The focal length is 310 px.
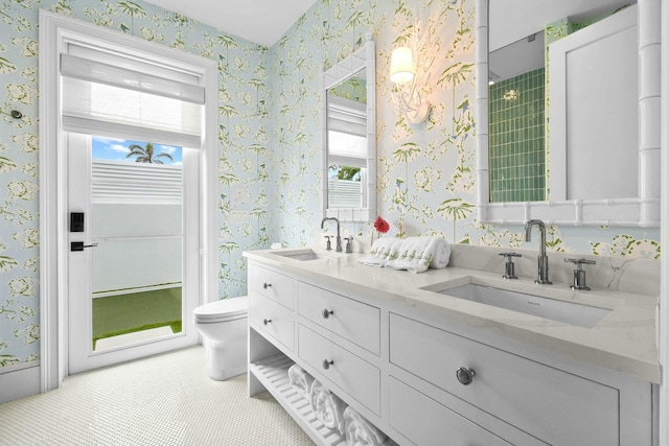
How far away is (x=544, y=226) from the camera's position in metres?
1.04

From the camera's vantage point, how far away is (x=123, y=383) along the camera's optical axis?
2.08 metres

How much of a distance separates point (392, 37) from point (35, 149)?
2305 mm

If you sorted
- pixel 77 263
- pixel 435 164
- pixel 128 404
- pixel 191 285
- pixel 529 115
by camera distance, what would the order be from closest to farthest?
pixel 529 115 < pixel 435 164 < pixel 128 404 < pixel 77 263 < pixel 191 285

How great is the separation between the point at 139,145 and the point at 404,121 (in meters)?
2.05

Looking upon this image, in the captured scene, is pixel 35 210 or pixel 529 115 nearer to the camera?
pixel 529 115

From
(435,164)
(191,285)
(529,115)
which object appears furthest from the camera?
(191,285)

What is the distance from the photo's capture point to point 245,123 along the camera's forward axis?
2.78 m

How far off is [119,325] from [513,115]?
2.90 meters

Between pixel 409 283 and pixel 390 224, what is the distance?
2.34ft

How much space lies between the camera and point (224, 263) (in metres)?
2.69

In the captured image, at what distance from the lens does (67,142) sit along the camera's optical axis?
2.17 m

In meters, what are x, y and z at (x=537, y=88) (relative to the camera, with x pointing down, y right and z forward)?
(-0.49, 0.74, 1.13)

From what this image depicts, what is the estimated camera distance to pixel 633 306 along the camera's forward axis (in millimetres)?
791

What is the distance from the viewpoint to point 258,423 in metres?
1.69

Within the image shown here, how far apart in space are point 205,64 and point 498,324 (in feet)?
9.29

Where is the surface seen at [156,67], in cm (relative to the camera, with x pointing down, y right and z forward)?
(-123, -141, 246)

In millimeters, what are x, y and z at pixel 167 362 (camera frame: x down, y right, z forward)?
(1065, -1267, 2365)

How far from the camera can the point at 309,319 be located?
1.36 m

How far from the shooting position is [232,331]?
2172 millimetres

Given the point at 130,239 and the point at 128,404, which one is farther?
the point at 130,239

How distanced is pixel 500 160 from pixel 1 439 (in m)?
2.75
